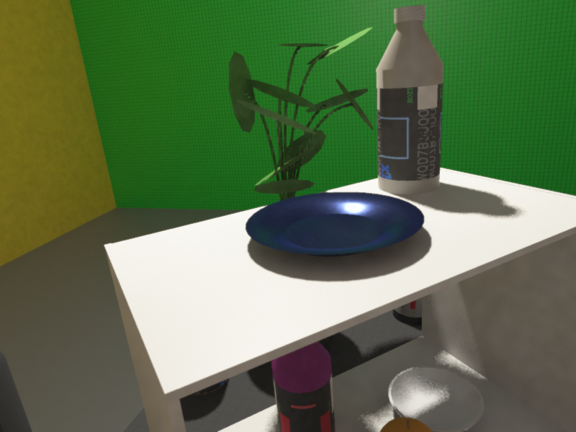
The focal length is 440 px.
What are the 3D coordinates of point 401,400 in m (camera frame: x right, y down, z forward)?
(0.136, 0.222, 0.525)

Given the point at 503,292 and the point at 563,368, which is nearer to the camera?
the point at 563,368

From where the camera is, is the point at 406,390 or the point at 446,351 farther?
the point at 446,351

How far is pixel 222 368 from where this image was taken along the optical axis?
22.2cm

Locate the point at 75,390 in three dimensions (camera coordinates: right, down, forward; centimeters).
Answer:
(-92.3, 75.8, 189.4)

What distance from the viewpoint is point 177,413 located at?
0.21 meters

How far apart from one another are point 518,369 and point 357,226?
303mm

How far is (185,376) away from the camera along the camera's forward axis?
8.60 inches

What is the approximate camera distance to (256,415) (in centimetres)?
53.4

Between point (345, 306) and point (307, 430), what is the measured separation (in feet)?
0.82

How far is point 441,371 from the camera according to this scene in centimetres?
54.9

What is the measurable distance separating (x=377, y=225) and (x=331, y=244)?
0.05m

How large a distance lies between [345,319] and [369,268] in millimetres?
66

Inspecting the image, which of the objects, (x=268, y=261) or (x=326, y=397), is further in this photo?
(x=326, y=397)

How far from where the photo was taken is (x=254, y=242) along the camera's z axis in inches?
14.76

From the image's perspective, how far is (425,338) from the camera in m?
0.65

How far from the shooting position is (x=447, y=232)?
1.183ft
